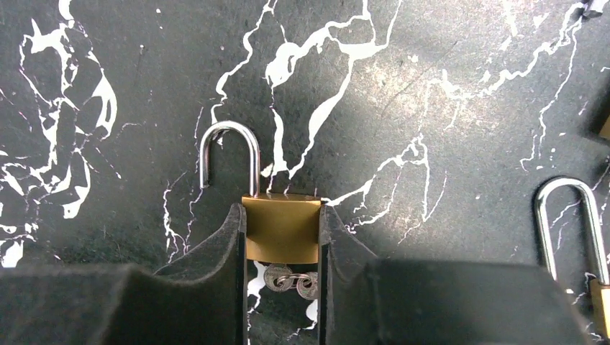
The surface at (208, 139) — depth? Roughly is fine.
15 centimeters
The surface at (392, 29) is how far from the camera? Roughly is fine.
13 centimeters
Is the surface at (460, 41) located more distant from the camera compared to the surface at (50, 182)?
no
